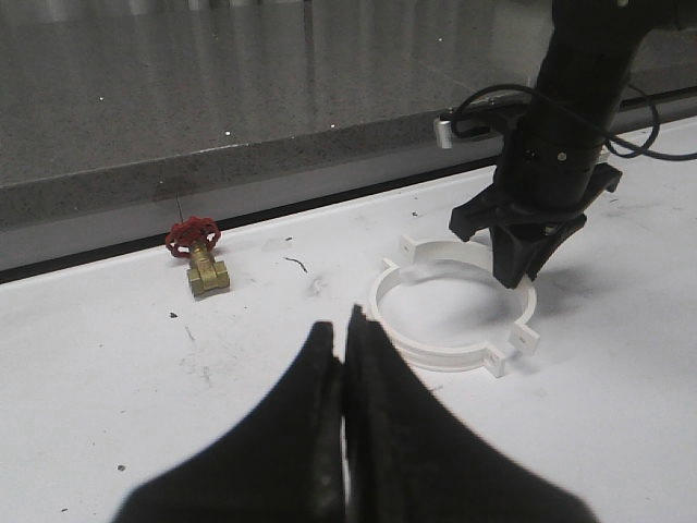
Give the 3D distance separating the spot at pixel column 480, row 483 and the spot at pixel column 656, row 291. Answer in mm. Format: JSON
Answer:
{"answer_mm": 507}
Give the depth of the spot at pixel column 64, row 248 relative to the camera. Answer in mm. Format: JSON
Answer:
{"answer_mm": 523}
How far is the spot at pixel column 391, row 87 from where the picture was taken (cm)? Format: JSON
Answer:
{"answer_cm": 66.9}
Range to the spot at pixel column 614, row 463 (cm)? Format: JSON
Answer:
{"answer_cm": 35.1}
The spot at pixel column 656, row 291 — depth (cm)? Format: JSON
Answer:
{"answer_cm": 49.4}
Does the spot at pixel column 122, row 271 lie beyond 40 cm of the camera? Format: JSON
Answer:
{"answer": true}
